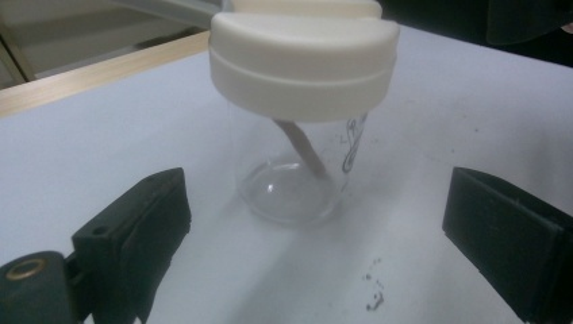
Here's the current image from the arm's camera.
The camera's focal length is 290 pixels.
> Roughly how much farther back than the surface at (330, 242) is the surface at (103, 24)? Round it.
43 inches
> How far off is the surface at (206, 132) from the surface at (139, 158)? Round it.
2 inches
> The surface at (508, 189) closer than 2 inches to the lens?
No
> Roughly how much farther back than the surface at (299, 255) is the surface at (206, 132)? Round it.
3 inches
